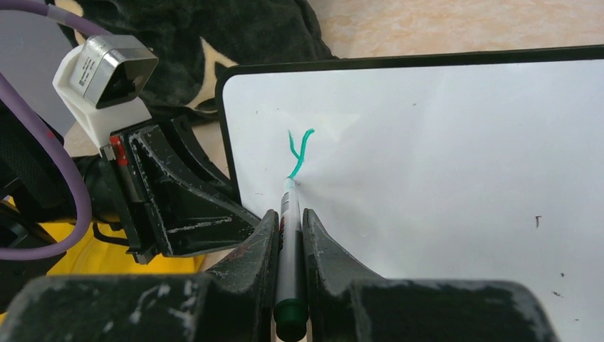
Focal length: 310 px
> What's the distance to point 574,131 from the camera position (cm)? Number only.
14.9
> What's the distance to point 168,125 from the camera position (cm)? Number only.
23.2
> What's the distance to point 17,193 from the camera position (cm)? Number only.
22.8
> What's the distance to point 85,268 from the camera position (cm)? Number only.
33.5
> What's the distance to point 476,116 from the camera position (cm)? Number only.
16.0
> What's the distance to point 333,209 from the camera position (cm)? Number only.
21.5
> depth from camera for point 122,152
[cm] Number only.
20.4
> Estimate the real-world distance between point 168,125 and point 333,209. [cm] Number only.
13.8
